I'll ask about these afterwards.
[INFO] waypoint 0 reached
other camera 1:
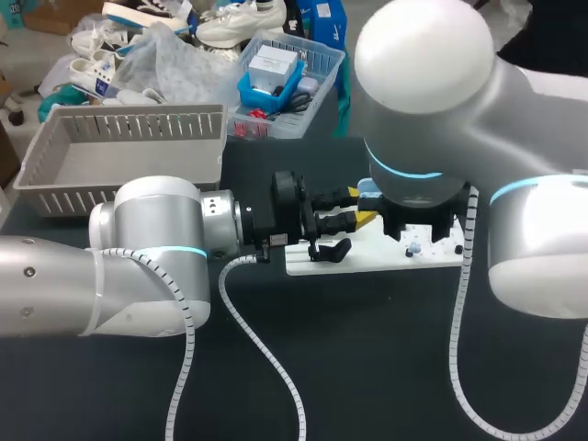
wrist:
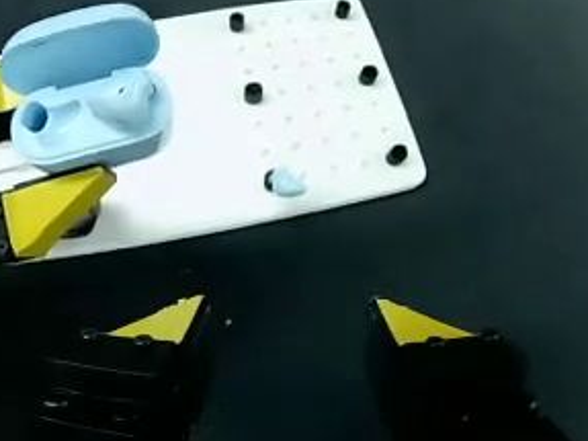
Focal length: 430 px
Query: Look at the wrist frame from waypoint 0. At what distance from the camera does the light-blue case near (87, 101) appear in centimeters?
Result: 10.7 cm
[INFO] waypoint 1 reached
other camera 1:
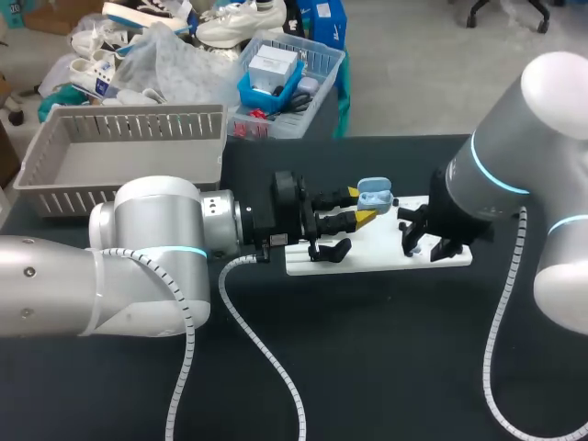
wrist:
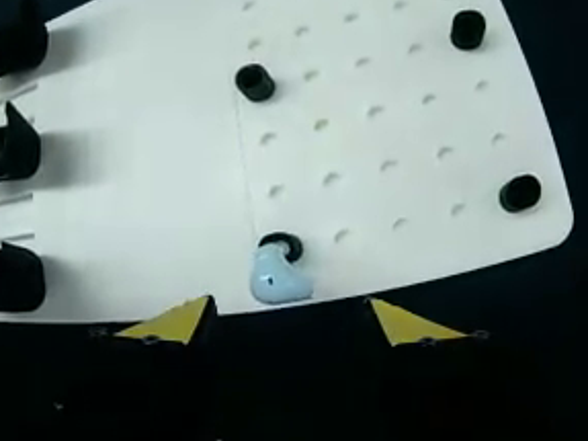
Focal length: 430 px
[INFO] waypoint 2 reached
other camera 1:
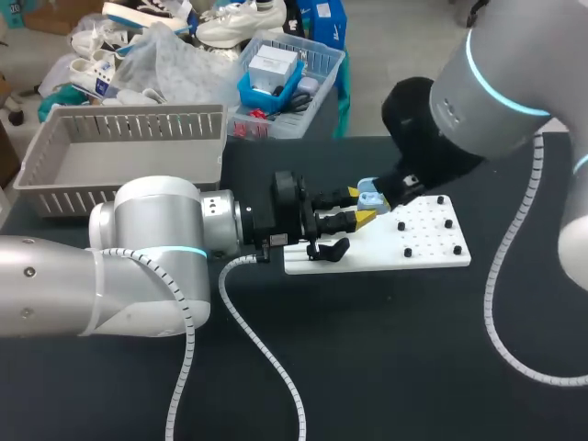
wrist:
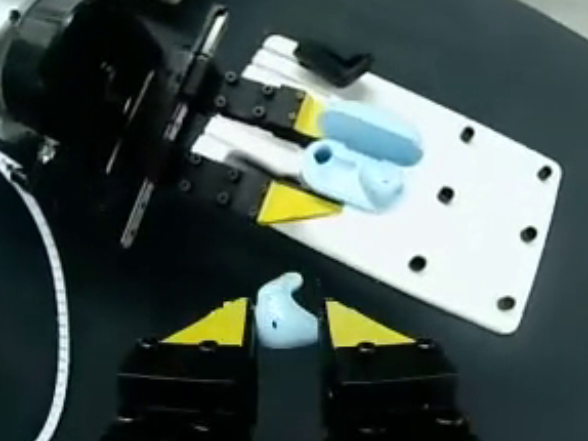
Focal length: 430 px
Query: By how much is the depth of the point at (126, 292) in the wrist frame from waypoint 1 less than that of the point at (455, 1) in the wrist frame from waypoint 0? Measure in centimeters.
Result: 16.1 cm
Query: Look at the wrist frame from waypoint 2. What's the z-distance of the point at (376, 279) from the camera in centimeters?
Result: 32.6 cm
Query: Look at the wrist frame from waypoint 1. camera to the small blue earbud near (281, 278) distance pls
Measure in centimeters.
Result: 11.9 cm
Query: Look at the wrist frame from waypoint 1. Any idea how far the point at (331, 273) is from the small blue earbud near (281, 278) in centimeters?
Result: 3.2 cm
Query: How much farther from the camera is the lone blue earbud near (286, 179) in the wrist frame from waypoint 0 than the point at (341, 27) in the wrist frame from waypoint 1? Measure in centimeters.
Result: 7.9 cm
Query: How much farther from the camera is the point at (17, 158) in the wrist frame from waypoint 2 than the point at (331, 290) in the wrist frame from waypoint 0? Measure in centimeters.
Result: 9.5 cm
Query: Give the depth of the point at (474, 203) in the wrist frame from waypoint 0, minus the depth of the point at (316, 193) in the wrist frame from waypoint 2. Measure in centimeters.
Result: 8.5 cm
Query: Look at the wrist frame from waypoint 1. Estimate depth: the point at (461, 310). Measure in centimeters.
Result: 14.1 cm
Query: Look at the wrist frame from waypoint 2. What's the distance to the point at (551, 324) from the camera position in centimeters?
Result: 31.2 cm
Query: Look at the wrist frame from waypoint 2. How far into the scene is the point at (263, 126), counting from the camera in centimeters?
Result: 20.9 cm
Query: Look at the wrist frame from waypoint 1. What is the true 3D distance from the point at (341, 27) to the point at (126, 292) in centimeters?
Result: 13.6 cm
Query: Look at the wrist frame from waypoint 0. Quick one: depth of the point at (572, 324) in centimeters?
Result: 26.9 cm
